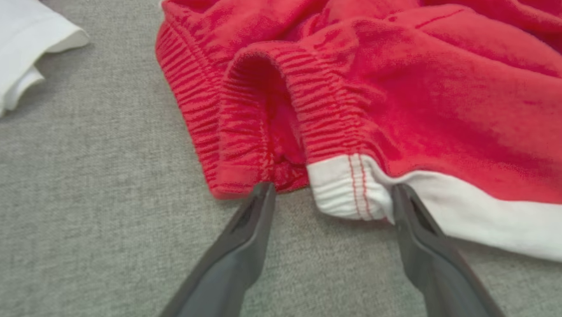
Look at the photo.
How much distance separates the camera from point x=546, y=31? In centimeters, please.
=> Maybe 13.4 centimeters.
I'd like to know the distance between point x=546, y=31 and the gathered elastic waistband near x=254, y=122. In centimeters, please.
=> 14.7 centimeters
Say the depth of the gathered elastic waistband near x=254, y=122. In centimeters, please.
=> Roughly 11.1 centimeters from the viewpoint.
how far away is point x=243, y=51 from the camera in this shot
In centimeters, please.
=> It's about 10.5 centimeters away.
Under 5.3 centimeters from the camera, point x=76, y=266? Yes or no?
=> No
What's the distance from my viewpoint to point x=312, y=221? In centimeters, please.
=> Depth: 11.1 centimeters.
